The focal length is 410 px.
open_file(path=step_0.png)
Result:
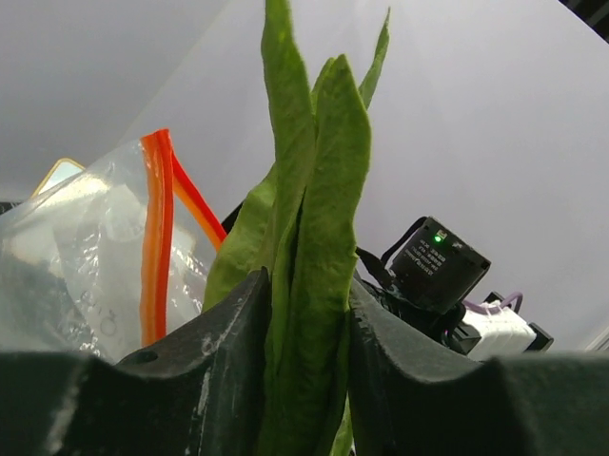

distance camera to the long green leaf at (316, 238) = 0.11 m.
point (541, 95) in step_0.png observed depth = 0.77 m.
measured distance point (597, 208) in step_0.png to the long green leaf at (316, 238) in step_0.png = 0.84 m.
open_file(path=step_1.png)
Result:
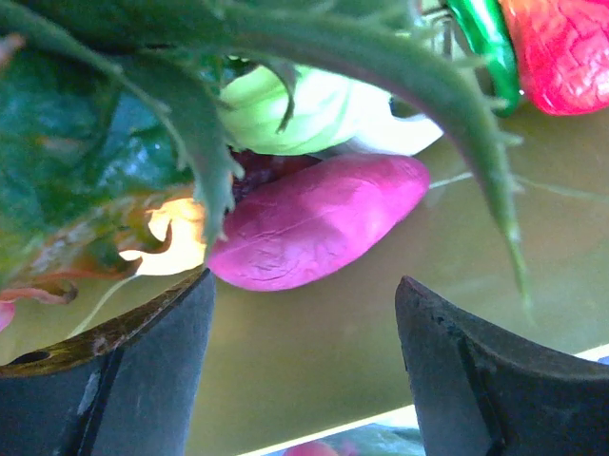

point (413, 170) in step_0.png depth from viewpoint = 0.82 m.
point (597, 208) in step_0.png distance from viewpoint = 0.76 m.
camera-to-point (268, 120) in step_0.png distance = 0.87 m.
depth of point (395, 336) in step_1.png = 0.16 m.
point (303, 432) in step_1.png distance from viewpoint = 0.14 m.
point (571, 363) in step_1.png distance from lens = 0.07 m.
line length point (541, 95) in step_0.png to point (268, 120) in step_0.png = 0.53 m.
